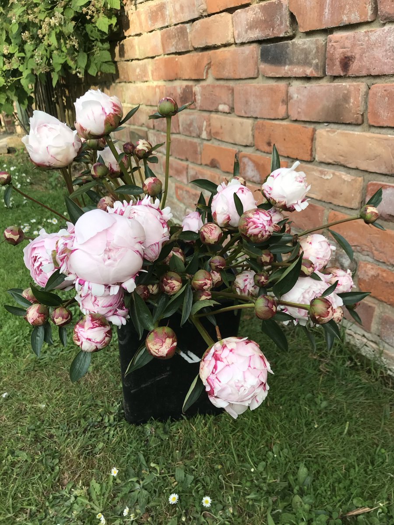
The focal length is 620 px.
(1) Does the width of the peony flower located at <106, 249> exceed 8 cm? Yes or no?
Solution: yes
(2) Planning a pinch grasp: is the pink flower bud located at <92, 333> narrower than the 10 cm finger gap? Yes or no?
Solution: yes
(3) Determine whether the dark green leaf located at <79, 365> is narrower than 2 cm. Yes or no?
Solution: no
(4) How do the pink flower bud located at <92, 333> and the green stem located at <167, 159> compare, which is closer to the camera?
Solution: pink flower bud
